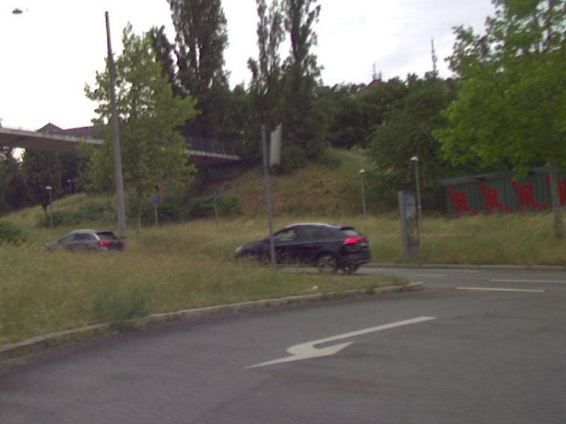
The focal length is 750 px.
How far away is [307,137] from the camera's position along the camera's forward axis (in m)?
68.8

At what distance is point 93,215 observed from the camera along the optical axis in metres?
66.1

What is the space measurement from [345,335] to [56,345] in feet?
12.2

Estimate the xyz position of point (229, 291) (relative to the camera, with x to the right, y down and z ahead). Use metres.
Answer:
(-1.10, 1.55, 15.25)

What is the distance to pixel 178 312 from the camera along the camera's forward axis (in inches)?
486

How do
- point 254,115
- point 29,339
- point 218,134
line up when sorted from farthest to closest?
point 218,134 > point 254,115 > point 29,339

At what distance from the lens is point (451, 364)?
8217 mm

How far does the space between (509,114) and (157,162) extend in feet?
55.3

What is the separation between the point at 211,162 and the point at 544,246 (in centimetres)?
4014

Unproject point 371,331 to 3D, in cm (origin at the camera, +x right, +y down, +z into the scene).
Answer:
(114, 157, 1059)

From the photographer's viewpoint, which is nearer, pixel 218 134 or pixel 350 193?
pixel 350 193

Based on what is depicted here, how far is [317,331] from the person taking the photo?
35.1ft

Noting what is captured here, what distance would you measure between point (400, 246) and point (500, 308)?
9.19 meters

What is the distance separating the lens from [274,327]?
36.6 ft

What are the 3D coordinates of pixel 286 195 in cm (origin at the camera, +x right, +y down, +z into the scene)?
(6, -134, 6187)

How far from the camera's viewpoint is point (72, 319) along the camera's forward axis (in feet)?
36.0

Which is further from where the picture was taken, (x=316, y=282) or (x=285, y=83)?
(x=285, y=83)

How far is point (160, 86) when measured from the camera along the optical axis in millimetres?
38204

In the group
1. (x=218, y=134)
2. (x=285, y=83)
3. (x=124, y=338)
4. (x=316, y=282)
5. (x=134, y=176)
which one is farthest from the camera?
(x=285, y=83)

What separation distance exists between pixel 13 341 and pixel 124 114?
96.2ft

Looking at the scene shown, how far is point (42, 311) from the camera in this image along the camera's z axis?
37.0ft

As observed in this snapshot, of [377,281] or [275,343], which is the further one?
[377,281]

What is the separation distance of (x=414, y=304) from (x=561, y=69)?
16.7 meters
